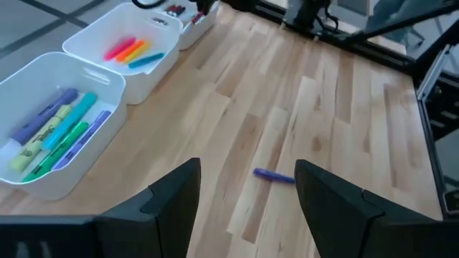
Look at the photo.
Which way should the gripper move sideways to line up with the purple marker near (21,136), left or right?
left
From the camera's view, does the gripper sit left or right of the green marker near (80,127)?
right
